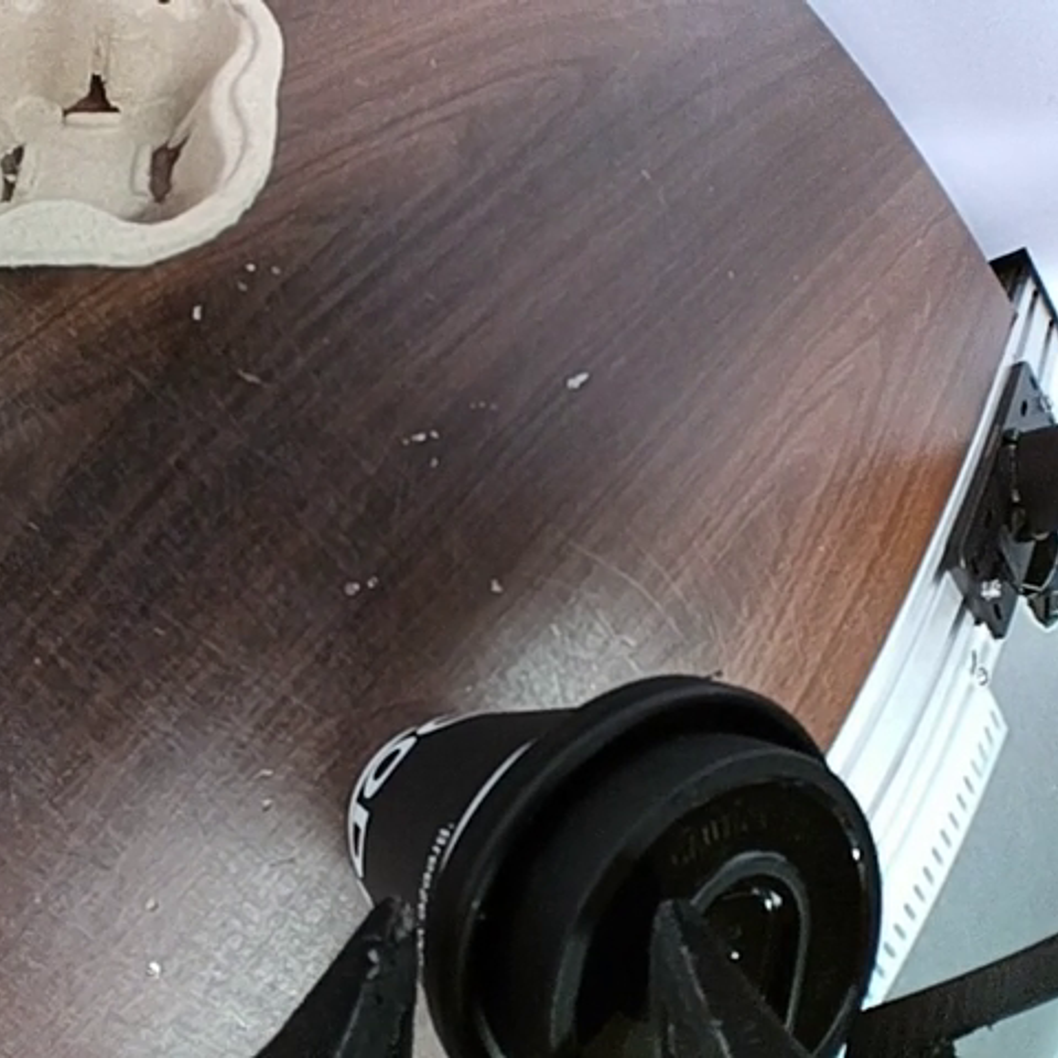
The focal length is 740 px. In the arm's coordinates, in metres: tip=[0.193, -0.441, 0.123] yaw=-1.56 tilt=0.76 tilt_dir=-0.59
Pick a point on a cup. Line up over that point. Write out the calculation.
Cup: at (538, 836)
Spot straight below the gripper: (535, 935)
Offset right in the image ≈ 0.003 m
Offset up in the image ≈ 0.013 m
Image right, in the arm's axes = (cos(yaw), sin(yaw)) = (cos(-1.56), sin(-1.56)) = (0.011, -1.000)
Image up, in the arm's axes = (-sin(yaw), cos(yaw)) = (1.000, 0.011)
Move = offset right · image right + offset up · image up = 0.003 · (0.011, -1.000) + 0.013 · (1.000, 0.011) = (0.013, -0.003) m
Goal = tip + move = (0.193, -0.441) + (0.013, -0.003) = (0.206, -0.444) m
Length of the move = √(0.013² + (-0.003)²) = 0.013 m
Lined up before moving (within 0.02 m)? 0.013 < 0.02, so yes
